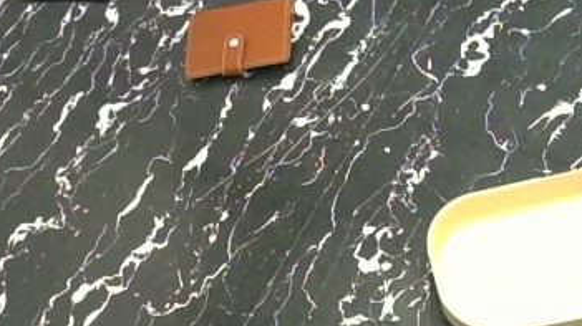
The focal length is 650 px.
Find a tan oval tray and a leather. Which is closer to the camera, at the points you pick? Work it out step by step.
Tan oval tray: at (524, 257), depth ≈ 45.5 cm
Leather: at (237, 38), depth ≈ 62.3 cm
Depths: 45.5 < 62.3
Answer: tan oval tray
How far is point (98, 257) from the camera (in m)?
0.600
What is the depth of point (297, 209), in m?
0.544
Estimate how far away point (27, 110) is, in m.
0.718
